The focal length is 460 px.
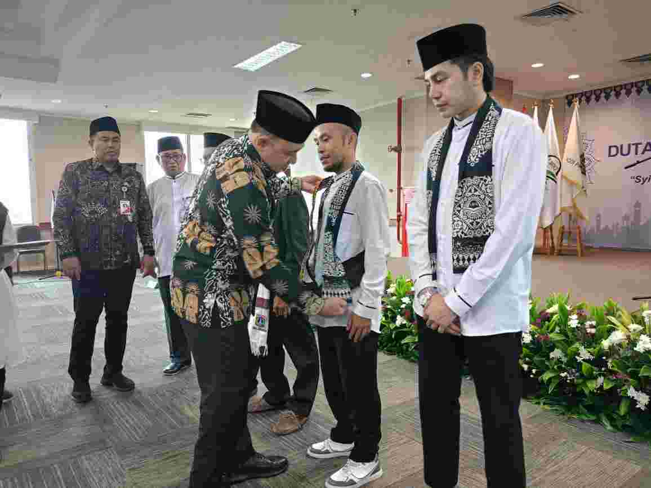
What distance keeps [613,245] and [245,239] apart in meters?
9.03

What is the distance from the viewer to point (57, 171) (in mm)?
10141

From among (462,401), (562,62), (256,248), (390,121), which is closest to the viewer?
(256,248)

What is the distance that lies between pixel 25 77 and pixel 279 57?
384cm

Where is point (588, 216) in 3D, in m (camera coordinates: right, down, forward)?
(4.99, -0.52, 8.74)

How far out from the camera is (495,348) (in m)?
1.23

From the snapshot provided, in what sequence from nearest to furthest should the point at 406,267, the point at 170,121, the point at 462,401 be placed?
the point at 462,401 → the point at 406,267 → the point at 170,121

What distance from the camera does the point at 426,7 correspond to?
470cm

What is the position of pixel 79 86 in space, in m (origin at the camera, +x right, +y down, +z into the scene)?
(-4.07, -2.61, 7.62)

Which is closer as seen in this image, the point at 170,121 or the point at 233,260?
the point at 233,260

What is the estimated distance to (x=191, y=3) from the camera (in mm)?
4480

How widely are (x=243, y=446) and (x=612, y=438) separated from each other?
1.69 m

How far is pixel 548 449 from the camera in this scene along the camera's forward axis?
6.74ft

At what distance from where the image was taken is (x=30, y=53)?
6.45m

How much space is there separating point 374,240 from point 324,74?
6.14m

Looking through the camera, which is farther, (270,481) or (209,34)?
(209,34)

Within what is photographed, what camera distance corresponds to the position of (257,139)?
4.44 feet

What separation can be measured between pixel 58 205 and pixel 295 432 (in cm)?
177

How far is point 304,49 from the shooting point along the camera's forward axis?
5980mm

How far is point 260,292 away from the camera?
154 cm

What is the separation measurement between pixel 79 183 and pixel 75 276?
20.7 inches

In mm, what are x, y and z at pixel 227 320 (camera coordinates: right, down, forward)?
(-287, 225, 1356)

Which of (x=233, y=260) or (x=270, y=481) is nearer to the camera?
(x=233, y=260)
